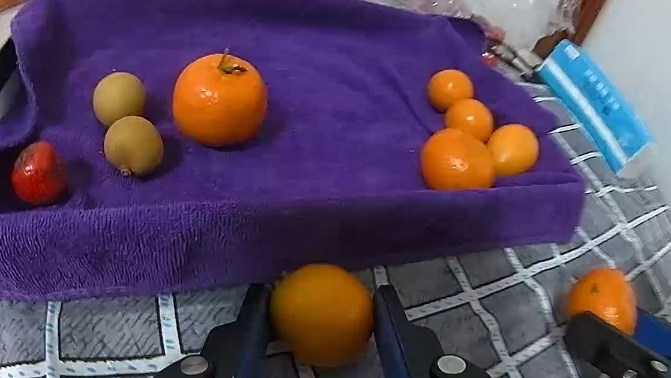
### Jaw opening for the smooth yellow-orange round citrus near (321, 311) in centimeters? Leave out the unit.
3.1

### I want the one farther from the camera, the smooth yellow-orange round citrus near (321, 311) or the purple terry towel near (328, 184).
purple terry towel

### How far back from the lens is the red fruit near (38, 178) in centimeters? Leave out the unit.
10.6

